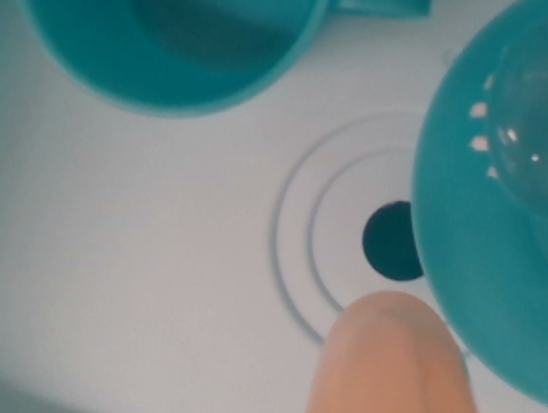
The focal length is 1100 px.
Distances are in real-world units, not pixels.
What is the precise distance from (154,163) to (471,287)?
76 mm

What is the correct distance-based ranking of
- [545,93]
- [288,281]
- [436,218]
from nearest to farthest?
[545,93] → [436,218] → [288,281]

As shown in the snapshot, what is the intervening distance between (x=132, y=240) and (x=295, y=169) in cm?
4.0

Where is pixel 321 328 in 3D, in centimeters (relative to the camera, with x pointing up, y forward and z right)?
(-2.8, 25.1, 1.1)

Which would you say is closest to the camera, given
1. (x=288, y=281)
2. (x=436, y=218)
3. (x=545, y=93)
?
(x=545, y=93)

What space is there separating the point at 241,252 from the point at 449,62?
63 millimetres

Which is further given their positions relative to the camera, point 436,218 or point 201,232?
point 201,232

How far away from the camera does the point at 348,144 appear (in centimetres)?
24.6

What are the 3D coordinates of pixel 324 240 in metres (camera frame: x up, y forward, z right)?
(-0.008, 0.249, 0.011)

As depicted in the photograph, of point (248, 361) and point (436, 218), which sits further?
point (248, 361)

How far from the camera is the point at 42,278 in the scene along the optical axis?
257mm

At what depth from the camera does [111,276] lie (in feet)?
0.839

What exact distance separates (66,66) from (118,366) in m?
0.080

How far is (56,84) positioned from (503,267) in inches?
4.14

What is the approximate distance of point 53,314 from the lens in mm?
258

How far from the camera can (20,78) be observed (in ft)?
0.806

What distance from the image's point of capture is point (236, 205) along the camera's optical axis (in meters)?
0.250

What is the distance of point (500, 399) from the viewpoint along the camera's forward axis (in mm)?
246

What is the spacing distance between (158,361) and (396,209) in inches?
2.51

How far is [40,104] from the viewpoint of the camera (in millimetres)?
249

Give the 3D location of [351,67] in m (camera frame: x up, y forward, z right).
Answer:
(0.031, 0.242, 0.017)

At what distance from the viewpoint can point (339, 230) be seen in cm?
24.9
